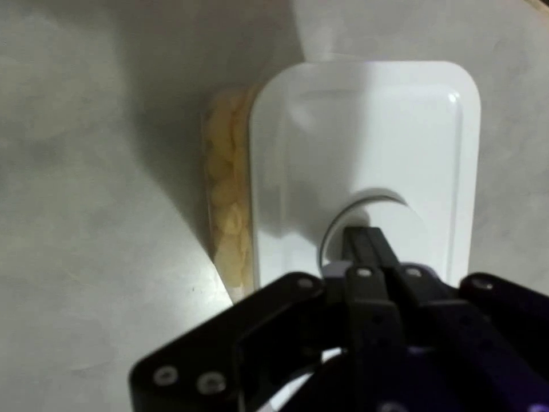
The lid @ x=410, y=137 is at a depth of 17.4 centimeters.
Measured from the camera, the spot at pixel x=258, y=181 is 16.1 centimeters away.
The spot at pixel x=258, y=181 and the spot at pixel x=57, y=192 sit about 19.4 centimeters from each other.
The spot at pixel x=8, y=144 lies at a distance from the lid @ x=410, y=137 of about 25.0 centimeters.
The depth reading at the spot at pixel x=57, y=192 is 29.3 centimeters.
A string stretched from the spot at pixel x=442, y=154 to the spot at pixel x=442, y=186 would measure 1.5 centimeters.
